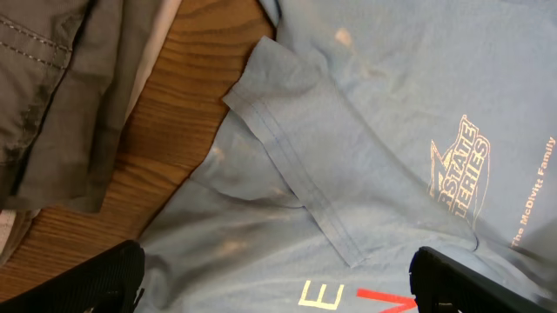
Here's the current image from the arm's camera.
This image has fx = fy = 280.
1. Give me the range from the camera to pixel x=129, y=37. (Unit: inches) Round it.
6 in
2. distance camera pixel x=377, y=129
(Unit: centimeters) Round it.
21 cm
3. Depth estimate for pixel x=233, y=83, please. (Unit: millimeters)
195 mm
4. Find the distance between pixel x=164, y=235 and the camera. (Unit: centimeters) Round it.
20 cm
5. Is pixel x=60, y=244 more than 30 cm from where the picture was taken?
nope
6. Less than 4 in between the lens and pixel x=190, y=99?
nope
